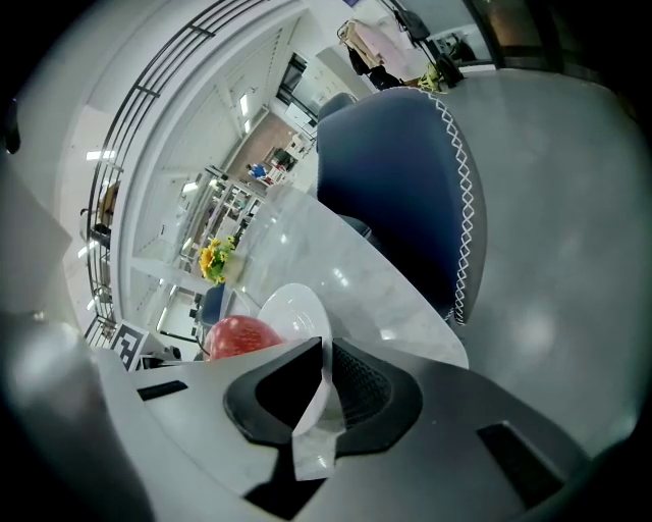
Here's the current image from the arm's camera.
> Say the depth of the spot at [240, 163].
Maybe 4.446 m.
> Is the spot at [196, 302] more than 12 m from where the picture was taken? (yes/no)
no
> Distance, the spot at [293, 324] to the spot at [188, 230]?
They're about 3.461 m apart.
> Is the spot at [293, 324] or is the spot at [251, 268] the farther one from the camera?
The spot at [251, 268] is further.
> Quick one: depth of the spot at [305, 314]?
Estimated at 0.136 m.
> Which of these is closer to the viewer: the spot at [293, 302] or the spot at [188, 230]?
The spot at [293, 302] is closer to the camera.
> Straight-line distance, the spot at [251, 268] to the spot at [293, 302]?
Approximately 0.377 m.
